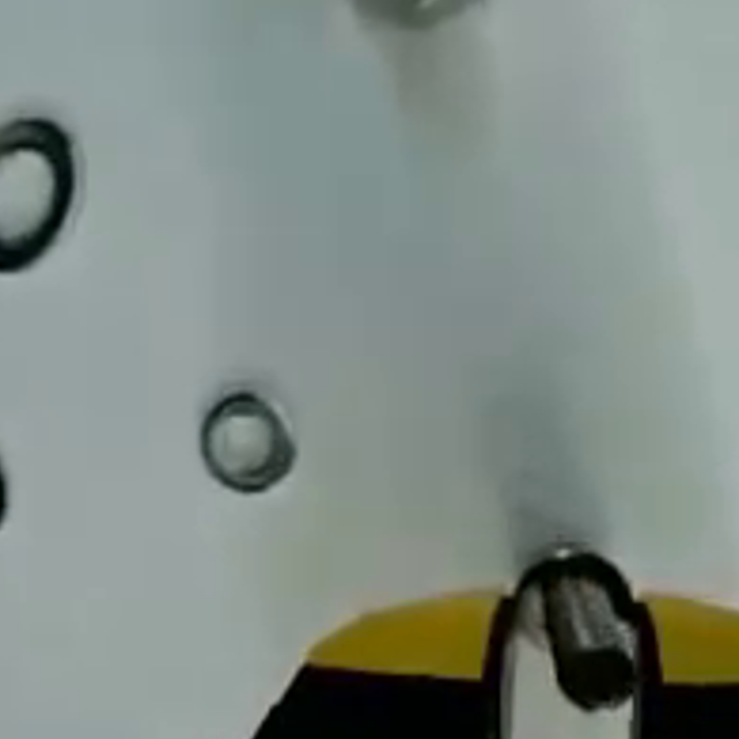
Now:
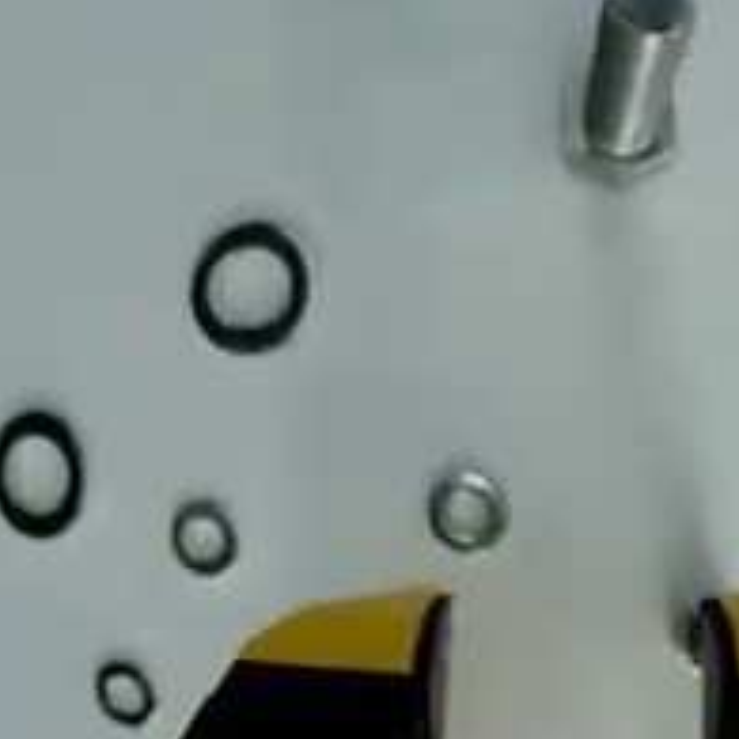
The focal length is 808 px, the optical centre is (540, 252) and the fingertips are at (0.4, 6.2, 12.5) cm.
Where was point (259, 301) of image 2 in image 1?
[25, 208]
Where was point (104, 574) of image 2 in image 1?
out of view
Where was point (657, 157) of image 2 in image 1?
out of view
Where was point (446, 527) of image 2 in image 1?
[220, 459]
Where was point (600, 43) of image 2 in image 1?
out of view
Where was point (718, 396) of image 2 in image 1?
[569, 271]
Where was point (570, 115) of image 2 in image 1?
out of view
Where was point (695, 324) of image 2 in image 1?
[530, 180]
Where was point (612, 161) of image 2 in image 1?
out of view
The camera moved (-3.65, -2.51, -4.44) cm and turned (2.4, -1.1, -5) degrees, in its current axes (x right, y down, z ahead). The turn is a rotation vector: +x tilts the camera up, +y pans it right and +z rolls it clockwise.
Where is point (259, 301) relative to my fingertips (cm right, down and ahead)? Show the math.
Same point in image 1: (25, 208)
Lens distortion: too large to triangulate
Estimated depth ≈ 19.8 cm
Right of the camera ≈ -7.2 cm
Down from the camera ≈ 1.3 cm
From the fingertips = (right, down, depth) - fingertips = (-7.2, 1.3, 19.8) - (0.4, 6.2, 12.5) = (-7.6, -4.9, 7.3) cm
Would the fingertips close on that exact spot? no
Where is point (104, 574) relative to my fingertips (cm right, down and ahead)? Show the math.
Same point in image 1: out of view, so can't triangulate
Estimated depth ≈ 17.5 cm
Right of the camera ≈ -11.3 cm
Down from the camera ≈ 8.3 cm
From the fingertips = (right, down, depth) - fingertips = (-11.3, 8.3, 17.5) - (0.4, 6.2, 12.5) = (-11.7, 2.1, 5.0) cm
Would the fingertips close on that exact spot? no
